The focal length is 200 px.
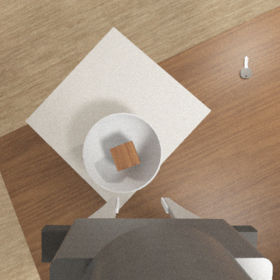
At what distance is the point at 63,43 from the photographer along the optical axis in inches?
58.51

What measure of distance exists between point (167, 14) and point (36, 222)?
158.3 centimetres

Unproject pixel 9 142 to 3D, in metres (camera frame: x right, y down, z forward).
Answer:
(-0.348, 0.006, 0.511)

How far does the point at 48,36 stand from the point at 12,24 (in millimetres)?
321

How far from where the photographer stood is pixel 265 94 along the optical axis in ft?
1.681

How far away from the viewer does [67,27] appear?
1.496 m

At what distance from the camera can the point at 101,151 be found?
49.1 centimetres

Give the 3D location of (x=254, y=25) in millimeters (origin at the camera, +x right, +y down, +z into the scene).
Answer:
(288, -289, 527)

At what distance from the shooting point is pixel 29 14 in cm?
150.9

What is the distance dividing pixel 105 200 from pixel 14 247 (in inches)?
53.00

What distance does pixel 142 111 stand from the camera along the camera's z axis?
513mm

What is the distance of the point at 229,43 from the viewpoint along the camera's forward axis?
52.4 centimetres

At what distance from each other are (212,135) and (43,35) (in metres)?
1.568

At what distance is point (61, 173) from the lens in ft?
1.650

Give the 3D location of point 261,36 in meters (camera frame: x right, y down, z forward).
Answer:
(0.305, -0.259, 0.524)

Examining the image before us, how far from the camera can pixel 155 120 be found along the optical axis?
0.511 meters
